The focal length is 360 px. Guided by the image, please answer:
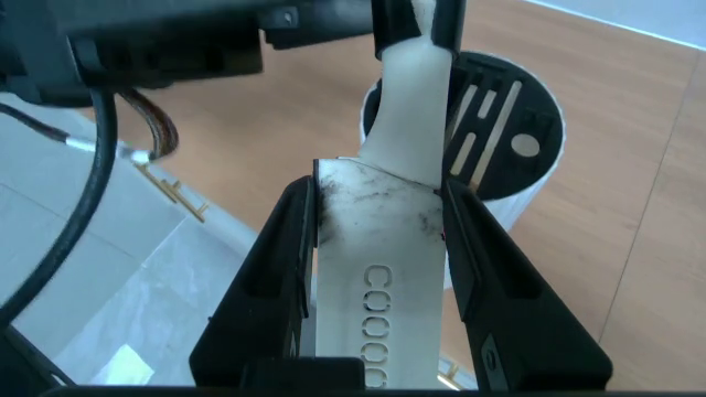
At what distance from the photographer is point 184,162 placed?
492 mm

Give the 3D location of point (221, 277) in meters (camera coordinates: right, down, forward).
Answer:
(-0.437, 0.265, 1.206)

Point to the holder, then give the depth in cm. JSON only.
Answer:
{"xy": [507, 110], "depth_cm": 25.9}

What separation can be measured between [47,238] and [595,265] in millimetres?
1157

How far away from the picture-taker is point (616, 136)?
0.45 metres

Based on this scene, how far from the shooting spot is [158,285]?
3.996 ft

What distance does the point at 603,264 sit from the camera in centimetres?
37.1

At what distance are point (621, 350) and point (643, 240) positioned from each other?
0.12m

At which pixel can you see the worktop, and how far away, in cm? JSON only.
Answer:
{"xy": [618, 221], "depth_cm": 39.4}

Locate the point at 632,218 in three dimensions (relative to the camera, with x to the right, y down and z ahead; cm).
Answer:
(31.0, 2.3, 39.4)

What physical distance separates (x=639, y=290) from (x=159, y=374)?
3.996ft

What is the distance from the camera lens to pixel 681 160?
0.43m

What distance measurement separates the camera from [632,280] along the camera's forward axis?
0.36 meters

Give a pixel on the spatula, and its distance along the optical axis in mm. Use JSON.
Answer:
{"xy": [380, 288], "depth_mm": 133}

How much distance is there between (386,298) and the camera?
133 millimetres

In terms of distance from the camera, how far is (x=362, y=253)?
131mm

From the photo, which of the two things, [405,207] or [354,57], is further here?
[354,57]

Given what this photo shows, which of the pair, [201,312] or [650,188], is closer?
[650,188]

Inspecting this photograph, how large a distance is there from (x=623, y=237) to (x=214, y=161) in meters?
0.50

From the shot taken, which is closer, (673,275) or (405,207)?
(405,207)
